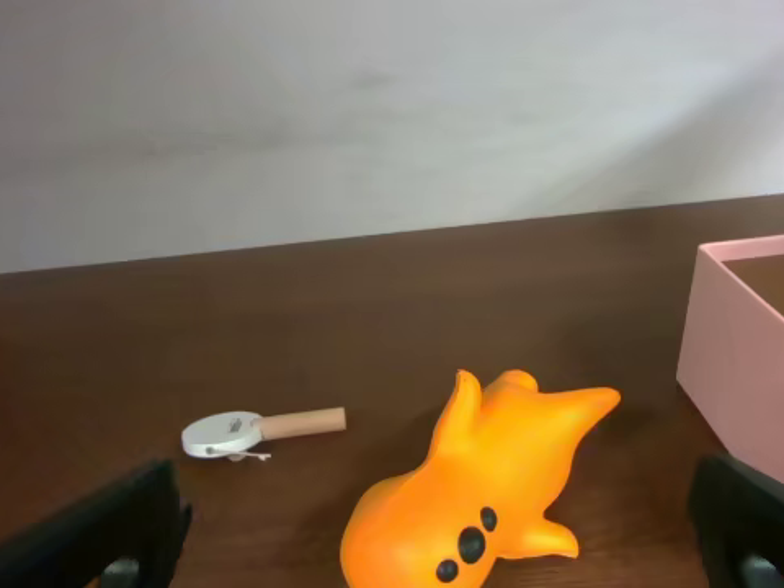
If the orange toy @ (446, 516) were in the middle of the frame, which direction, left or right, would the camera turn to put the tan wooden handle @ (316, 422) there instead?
left
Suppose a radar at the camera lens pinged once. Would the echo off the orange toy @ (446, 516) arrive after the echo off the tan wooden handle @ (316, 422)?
no
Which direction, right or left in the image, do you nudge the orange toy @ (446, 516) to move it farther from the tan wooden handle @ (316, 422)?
right
